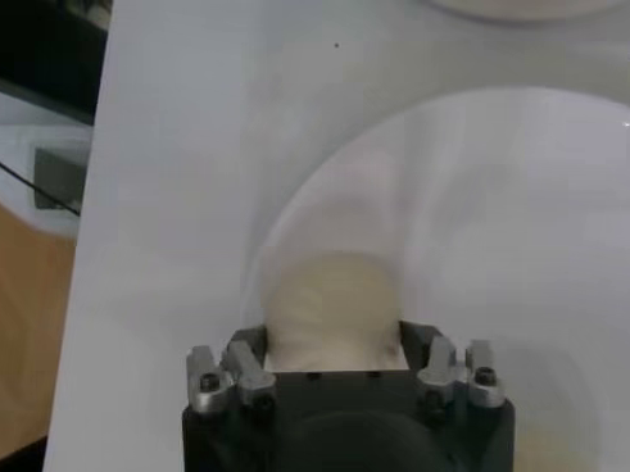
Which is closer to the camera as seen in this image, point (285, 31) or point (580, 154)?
point (580, 154)

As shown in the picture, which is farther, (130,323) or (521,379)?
(130,323)

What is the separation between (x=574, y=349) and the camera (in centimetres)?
24.1

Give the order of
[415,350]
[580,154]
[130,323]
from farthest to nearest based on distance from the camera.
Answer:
[130,323] → [580,154] → [415,350]

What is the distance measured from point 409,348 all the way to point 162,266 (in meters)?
0.165

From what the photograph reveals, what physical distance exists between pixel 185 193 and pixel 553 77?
249 mm

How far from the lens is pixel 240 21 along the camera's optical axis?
29.2cm

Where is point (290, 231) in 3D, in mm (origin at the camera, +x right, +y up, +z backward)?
(-14, 2, -245)

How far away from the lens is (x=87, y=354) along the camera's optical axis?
27.6cm

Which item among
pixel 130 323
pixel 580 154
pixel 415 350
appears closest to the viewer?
pixel 415 350

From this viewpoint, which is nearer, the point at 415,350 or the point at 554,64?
the point at 415,350

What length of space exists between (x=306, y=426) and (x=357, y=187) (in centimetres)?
14.8

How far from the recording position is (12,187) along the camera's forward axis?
0.870 m

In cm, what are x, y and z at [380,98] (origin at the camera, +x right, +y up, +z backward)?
(4.3, 9.0, -27.6)

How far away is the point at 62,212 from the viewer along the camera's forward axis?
0.877 m

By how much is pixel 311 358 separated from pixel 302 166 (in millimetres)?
123

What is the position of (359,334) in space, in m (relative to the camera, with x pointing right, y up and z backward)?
(0.024, -0.052, -0.221)

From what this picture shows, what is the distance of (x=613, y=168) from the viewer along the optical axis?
0.240 meters

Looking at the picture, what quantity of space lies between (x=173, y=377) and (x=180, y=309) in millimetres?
43

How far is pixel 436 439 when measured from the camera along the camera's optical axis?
0.129 meters

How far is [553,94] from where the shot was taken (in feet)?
0.773

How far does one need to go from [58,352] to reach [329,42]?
1.124m

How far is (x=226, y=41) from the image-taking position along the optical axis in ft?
0.956
